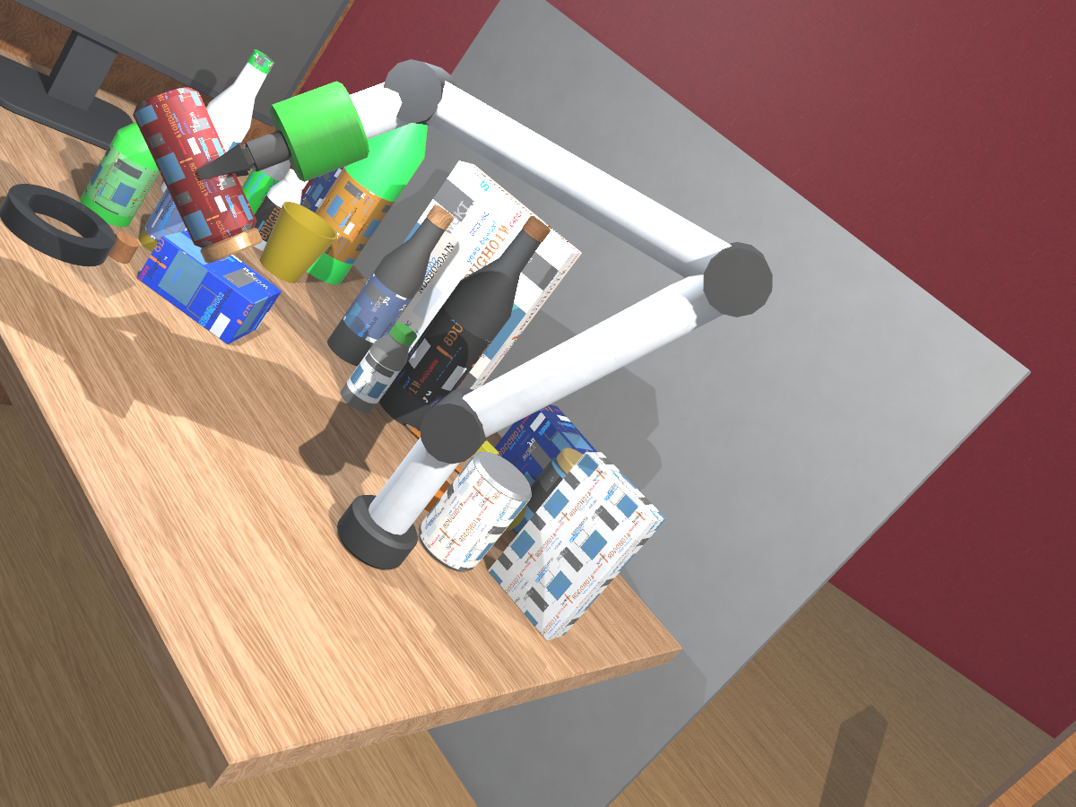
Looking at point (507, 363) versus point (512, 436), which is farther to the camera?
point (507, 363)

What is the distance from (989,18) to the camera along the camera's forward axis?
347.1cm

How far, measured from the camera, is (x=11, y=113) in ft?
4.016

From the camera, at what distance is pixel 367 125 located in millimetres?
901

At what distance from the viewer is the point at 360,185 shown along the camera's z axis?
138.5cm

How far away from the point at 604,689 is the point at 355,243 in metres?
0.832

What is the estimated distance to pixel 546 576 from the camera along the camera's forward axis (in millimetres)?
1013

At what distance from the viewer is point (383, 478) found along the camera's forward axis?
1.070m

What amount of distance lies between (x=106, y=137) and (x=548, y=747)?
1185 millimetres

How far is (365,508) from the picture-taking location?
0.922 metres

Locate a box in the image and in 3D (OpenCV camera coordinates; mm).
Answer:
[209, 287], at (-365, -129, 1074)

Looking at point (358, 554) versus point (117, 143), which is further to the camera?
point (117, 143)

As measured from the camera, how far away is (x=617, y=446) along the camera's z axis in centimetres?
164.8

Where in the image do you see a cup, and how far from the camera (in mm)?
(296,242), 1314 mm

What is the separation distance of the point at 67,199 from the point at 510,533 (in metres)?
0.628

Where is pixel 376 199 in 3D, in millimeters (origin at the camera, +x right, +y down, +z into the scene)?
(-234, -295, 1397)

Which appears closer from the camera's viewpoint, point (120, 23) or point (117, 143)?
point (117, 143)

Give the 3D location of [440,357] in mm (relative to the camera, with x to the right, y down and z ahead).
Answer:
(-119, -56, 1180)

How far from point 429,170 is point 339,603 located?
1.284 meters
